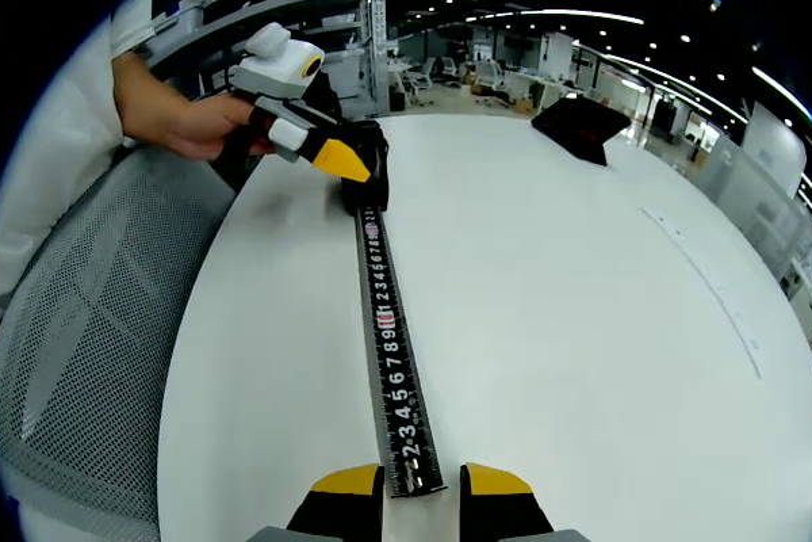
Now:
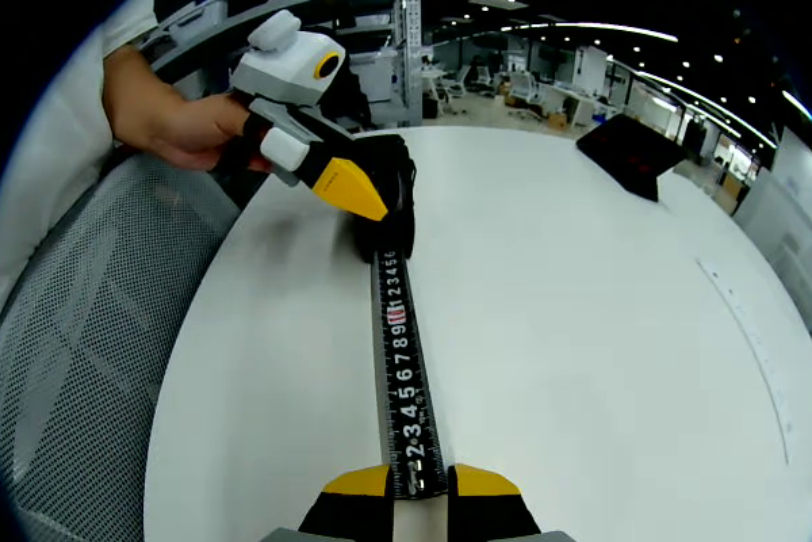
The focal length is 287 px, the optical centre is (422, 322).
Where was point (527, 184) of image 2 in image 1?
[484, 158]
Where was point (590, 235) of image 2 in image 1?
[539, 192]
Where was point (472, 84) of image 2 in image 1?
[438, 75]
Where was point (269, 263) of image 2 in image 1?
[272, 229]
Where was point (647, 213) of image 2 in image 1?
[601, 179]
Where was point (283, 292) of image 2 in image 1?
[287, 247]
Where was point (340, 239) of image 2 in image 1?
[328, 208]
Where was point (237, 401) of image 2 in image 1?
[254, 327]
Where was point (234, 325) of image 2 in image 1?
[247, 276]
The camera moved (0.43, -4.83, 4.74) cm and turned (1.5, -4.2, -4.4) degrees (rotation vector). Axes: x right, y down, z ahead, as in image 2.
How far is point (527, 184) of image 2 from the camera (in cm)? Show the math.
In image 1: (484, 158)
Lens distortion: too large to triangulate
Depth by eye ≈ 30.2 cm
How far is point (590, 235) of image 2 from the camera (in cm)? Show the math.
In image 1: (539, 192)
Lens distortion: too large to triangulate
Depth by eye ≈ 24.2 cm
